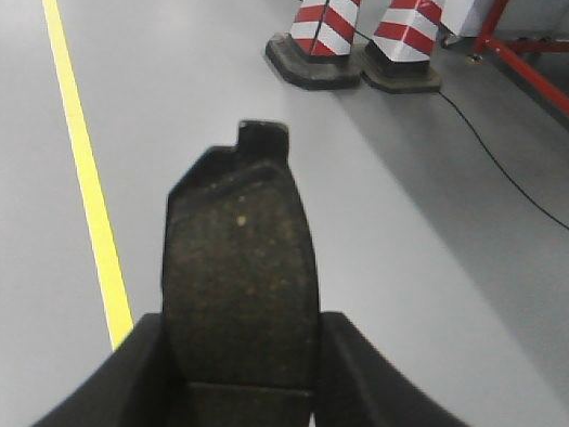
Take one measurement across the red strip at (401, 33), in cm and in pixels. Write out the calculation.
Actual size ≈ 24.3 cm
Opposite edges: (380, 25), (432, 46)
Size in the image = √((432 − 380)² + (46 − 25)²) = 56 px
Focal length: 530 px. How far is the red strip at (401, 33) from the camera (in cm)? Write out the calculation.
Distance from the camera = focal length × actual size / size in the image = 530 × 24.3 / 56 = 230.0 cm
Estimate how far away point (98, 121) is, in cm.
178.6
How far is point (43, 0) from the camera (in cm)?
230.7
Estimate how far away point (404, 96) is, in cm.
233.5
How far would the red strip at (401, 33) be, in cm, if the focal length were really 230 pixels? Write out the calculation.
Distance from the camera = focal length × actual size / size in the image = 230 × 24.3 / 56 = 99.8 cm
